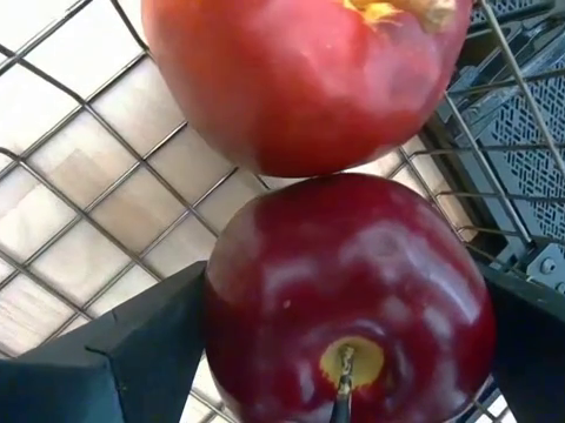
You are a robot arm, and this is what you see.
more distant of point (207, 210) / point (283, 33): point (207, 210)
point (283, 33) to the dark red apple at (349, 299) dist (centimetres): 5.0
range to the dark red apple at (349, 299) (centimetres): 7.2
